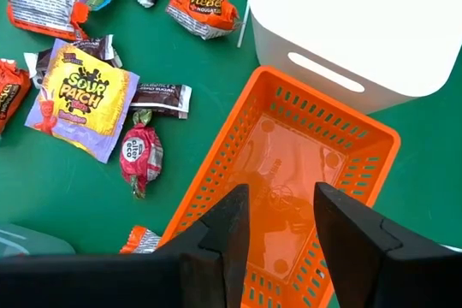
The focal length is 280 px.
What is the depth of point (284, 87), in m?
0.203
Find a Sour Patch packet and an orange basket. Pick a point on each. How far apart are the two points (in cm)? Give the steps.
Sour Patch packet: at (78, 112), depth: about 23.0 cm
Orange basket: at (297, 140), depth: about 24.5 cm
Gap in the image plane: about 18.5 cm
Depth gap = 24.5 - 23.0 = 1.5 cm
Total distance = sqrt(gap in the image plane^2 + depth gap^2) = sqrt(18.5^2 + 1.5^2) = 18.6 cm
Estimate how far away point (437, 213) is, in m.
0.242
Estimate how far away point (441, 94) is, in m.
0.258
